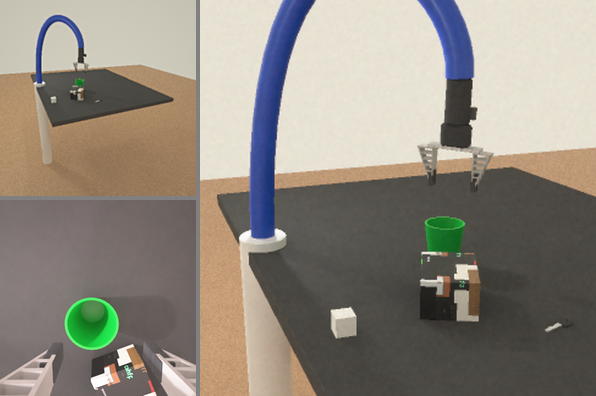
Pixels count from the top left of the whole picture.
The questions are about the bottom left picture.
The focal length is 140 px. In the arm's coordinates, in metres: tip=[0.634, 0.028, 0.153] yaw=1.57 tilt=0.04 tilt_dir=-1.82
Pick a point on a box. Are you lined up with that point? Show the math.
Box: at (121, 374)
Going straight down, the gripper lands at: (99, 311)
Gap right in the picture ≈ 0.033 m
Gap up in the picture ≈ -0.087 m
Picture right, in the arm's axes = (cos(yaw), sin(yaw)) = (cos(1.57), sin(1.57)) = (0.001, 1.000)
Picture up, in the arm's axes = (-sin(yaw), cos(yaw)) = (-1.000, 0.001)
Move = gap right × picture right + gap up × picture up = 0.033 × (0.001, 1.000) + (-0.087) × (-1.000, 0.001) = (0.087, 0.033) m
Target = tip + move = (0.634, 0.028) + (0.087, 0.033) = (0.721, 0.061) m
Length of the move = √(0.087² + 0.033²) = 0.093 m
Lined up (within 0.02 m)? 0.093 ≥ 0.02, so no
